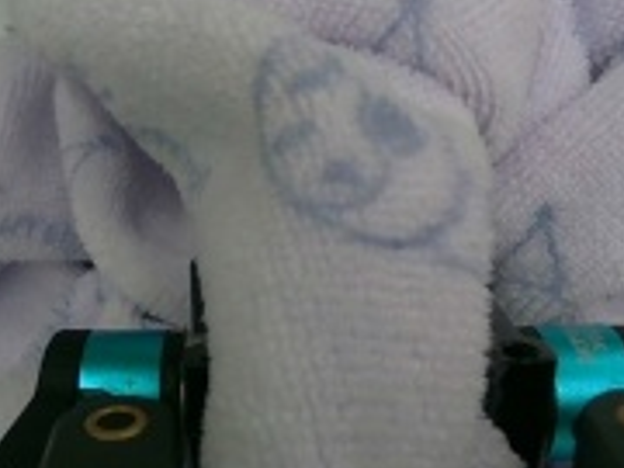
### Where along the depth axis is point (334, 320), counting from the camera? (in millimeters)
72

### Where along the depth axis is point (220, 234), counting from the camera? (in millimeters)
79

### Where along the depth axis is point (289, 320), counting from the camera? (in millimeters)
72

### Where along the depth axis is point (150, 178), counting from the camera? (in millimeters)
102

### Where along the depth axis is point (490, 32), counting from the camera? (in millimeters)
94

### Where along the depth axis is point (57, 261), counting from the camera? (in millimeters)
125

